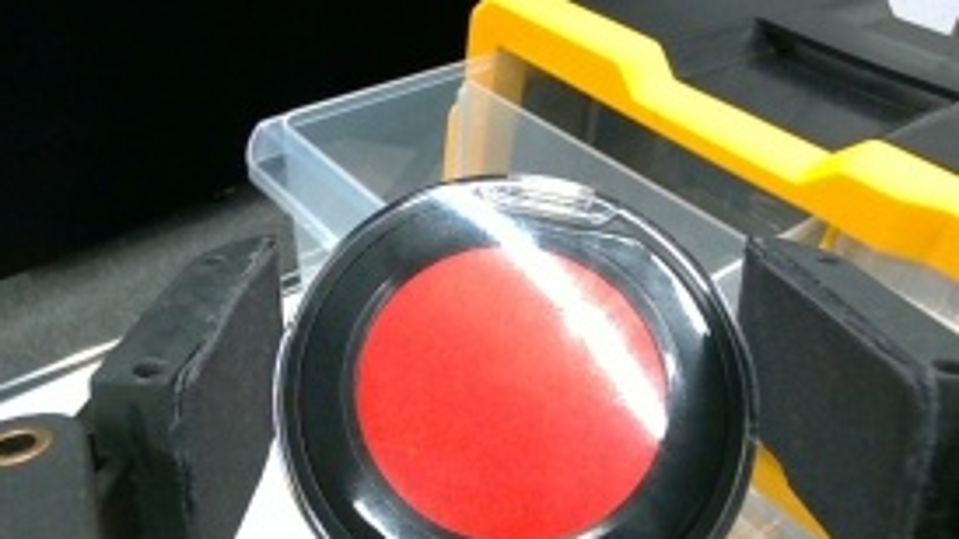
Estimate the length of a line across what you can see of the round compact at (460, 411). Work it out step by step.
Actual size ≈ 5.0 cm
Opposite edges: (278, 411), (754, 411)
Apparent size = 754 - 278 = 476 px
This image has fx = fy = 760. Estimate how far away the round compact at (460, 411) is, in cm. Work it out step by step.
Depth = focal length * actual size / apparent size = 760 * 5.0 / 476 = 8.0 cm
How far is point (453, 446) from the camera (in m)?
0.078
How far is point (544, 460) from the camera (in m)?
0.076
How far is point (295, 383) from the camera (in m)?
0.083
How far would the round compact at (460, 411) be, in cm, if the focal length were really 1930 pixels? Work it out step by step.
Depth = focal length * actual size / apparent size = 1930 * 5.0 / 476 = 20.3 cm
